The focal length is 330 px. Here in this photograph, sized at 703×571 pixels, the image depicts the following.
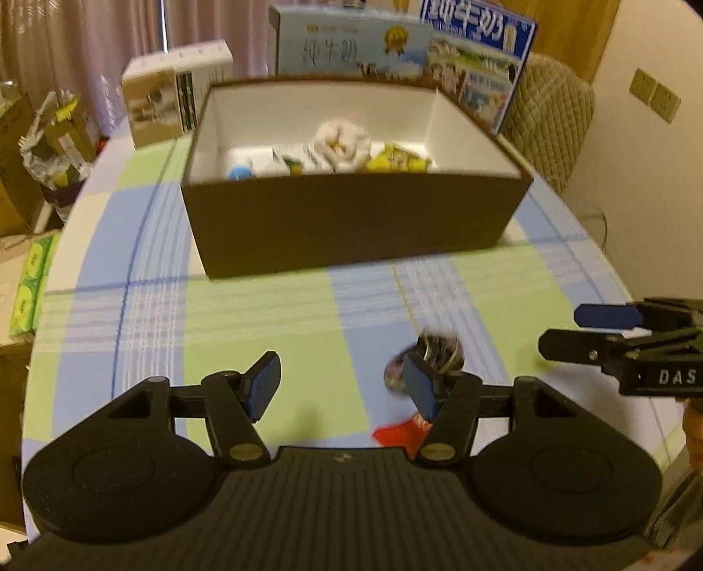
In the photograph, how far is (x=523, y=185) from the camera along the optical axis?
11.94 inches

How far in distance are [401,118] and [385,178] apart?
0.279m

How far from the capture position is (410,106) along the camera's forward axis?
1.499 ft

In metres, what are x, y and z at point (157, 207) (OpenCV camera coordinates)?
(-0.243, -0.094, 0.367)

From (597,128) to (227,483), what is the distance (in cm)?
118.6

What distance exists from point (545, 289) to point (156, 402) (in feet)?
1.383

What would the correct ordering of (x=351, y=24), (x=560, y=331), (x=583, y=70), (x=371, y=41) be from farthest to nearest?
(x=583, y=70)
(x=371, y=41)
(x=351, y=24)
(x=560, y=331)

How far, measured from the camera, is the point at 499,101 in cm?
55.4

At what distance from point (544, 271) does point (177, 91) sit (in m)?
0.597

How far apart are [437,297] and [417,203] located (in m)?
0.103

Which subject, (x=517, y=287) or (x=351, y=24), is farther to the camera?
(x=351, y=24)

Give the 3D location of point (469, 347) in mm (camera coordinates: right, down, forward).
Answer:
(122, 66, 302)

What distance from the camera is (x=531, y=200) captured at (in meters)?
0.482

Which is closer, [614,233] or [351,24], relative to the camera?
[351,24]

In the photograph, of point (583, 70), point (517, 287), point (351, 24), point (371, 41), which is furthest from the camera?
point (583, 70)

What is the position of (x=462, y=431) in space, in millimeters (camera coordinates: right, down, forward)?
(28, 36, 68)

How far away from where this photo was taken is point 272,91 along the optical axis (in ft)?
1.281

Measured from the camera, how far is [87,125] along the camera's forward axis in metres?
0.694

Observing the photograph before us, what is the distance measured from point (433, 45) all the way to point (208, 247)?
579 mm

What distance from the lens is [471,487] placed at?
4.9 centimetres

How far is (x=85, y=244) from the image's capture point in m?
0.316

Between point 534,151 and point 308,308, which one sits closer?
point 308,308

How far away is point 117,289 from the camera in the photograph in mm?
291
